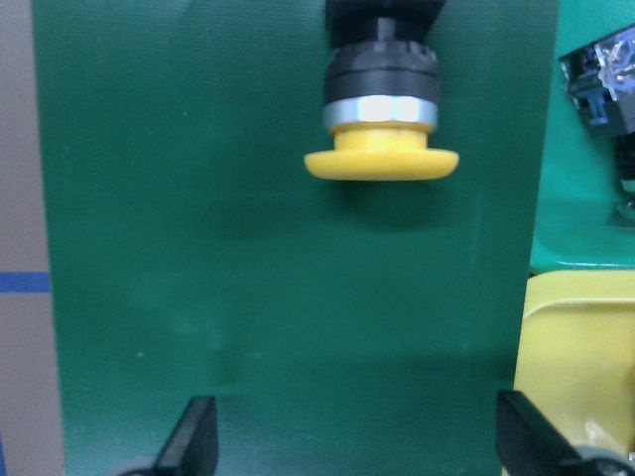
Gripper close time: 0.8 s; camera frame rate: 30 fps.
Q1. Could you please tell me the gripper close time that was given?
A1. 0.8 s

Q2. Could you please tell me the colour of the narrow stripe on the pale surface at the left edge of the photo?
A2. Blue

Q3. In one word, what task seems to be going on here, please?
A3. Sorting

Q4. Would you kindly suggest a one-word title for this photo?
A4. Workbench

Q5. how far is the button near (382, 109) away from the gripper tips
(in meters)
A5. 0.101

